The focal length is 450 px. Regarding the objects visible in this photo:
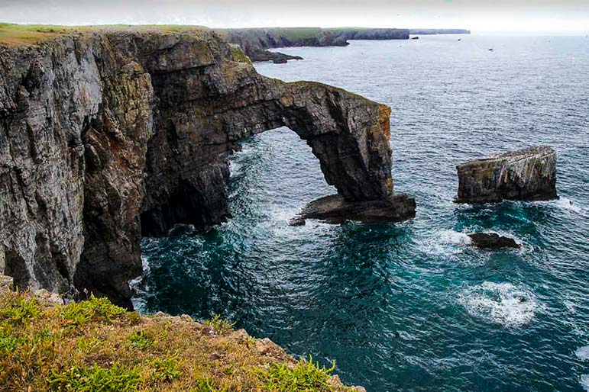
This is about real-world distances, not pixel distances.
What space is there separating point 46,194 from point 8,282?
1095 centimetres

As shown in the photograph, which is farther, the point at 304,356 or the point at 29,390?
the point at 304,356

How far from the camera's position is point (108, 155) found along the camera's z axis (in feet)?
120

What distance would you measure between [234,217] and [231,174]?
1804 centimetres

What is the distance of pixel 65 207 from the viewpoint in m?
29.5

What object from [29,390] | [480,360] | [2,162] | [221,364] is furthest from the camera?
[480,360]

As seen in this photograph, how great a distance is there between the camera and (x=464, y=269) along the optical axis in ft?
148

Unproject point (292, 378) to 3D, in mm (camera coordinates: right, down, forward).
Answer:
(-44, 5216, 12852)

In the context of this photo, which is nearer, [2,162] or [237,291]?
[2,162]

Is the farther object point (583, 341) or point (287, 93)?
point (287, 93)

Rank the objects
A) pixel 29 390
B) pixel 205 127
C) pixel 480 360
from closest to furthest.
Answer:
pixel 29 390 < pixel 480 360 < pixel 205 127

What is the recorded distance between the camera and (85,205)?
117ft

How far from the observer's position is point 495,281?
42.5 m

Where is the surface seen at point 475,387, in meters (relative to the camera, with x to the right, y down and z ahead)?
(12.51, 13.27, 31.14)

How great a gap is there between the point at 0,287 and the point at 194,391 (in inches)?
375

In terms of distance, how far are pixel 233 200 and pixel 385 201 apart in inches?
825

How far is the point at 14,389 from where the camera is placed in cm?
1117

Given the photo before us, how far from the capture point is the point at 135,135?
4009cm

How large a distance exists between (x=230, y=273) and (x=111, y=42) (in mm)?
24347

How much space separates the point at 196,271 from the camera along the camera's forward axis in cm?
4562

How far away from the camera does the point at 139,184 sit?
40281 mm

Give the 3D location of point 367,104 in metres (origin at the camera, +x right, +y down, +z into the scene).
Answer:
(8.85, -11.23, 55.00)

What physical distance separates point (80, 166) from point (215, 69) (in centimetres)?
2161
